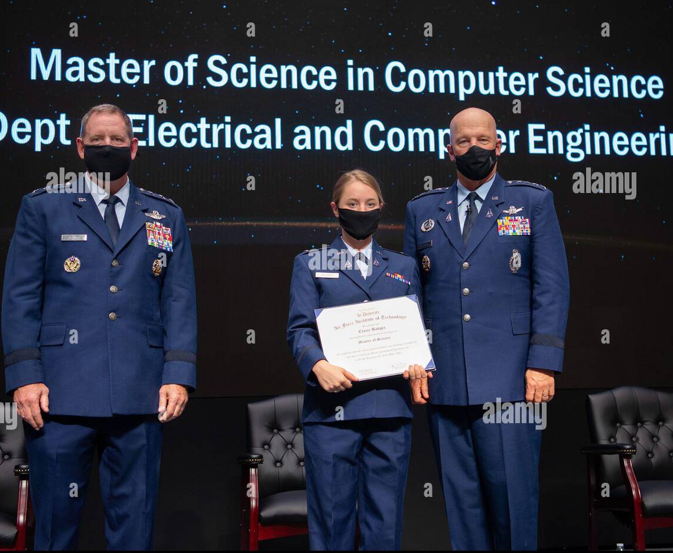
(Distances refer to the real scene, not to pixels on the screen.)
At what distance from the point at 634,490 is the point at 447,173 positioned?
6.29 ft

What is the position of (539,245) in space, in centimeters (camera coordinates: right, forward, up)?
(69, 268, 10)

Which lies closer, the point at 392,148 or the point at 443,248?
the point at 443,248

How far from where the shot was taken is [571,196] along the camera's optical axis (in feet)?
14.7

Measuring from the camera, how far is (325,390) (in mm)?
2563

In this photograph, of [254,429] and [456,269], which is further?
[254,429]

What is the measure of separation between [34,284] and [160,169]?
75.0 inches

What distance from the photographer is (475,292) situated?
268 centimetres

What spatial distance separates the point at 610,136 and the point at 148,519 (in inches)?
134

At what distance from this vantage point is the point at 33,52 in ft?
13.9

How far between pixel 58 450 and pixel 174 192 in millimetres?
2120

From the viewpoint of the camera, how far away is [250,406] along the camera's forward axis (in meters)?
4.15

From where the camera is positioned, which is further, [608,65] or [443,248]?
[608,65]

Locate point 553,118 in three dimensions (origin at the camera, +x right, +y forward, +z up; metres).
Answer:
(1.25, 4.52, 0.91)

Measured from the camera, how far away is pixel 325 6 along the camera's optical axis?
4453mm

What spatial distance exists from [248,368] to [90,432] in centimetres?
185

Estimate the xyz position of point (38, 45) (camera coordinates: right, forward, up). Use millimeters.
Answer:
(-1587, 4230, 1231)

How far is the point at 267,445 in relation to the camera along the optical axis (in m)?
4.13

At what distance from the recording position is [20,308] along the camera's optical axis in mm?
2420

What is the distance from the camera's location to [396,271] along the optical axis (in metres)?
2.74

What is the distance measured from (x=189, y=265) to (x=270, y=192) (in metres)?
1.71
